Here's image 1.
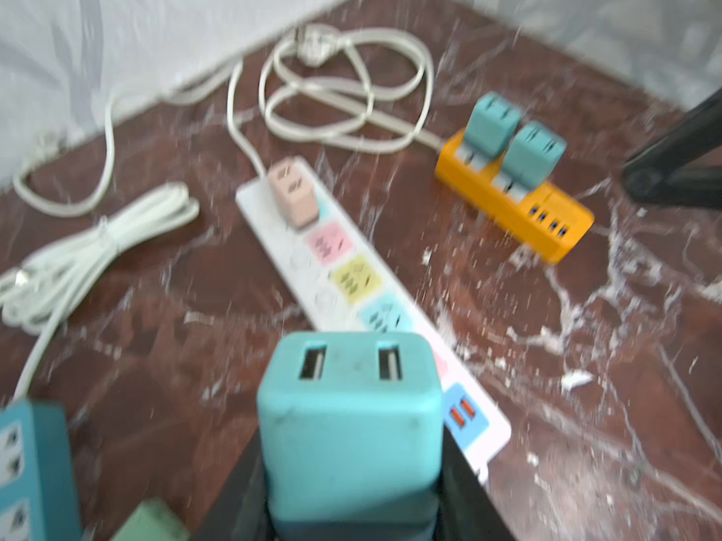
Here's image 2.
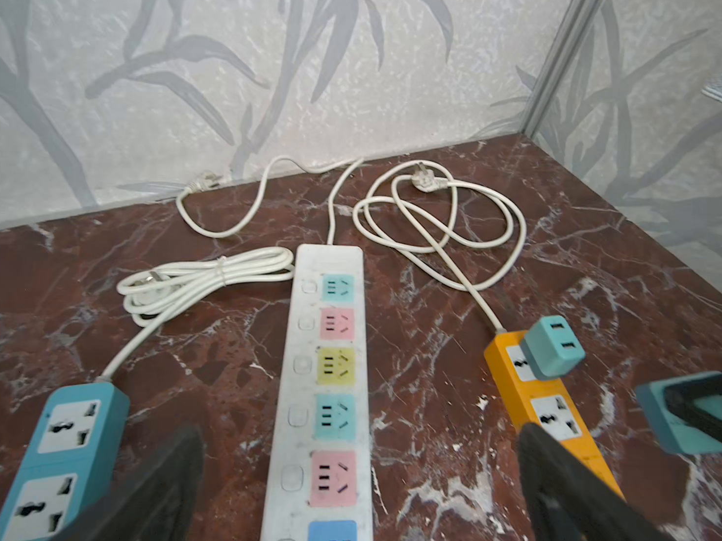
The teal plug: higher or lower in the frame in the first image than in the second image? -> Higher.
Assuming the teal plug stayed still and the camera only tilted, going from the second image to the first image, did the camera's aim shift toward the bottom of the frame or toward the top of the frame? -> Toward the bottom of the frame.
